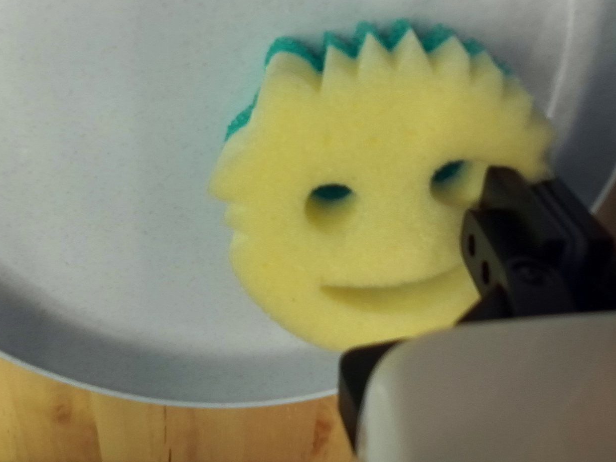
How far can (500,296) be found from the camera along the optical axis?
0.367ft

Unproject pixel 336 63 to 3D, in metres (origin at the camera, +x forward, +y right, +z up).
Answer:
(0.135, 0.007, 0.043)

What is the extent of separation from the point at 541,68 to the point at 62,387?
235mm

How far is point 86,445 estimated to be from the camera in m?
0.266

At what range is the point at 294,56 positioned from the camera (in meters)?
0.142

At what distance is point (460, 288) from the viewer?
168 mm

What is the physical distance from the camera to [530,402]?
68 mm

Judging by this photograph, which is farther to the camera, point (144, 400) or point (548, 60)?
point (144, 400)

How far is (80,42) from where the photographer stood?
15.6 centimetres

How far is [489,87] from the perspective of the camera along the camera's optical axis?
0.137 metres

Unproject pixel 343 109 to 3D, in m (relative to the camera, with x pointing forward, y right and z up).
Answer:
(0.139, 0.009, 0.032)

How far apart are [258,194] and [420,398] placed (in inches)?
3.58

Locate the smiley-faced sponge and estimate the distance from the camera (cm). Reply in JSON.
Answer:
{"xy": [373, 238], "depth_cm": 15.8}

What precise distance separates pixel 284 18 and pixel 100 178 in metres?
0.083

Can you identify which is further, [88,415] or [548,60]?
[88,415]

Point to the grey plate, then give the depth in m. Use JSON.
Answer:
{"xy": [76, 147], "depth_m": 0.174}

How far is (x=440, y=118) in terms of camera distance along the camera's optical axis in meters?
0.140

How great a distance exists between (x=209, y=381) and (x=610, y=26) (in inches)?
7.49

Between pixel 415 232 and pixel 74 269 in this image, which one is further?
pixel 74 269
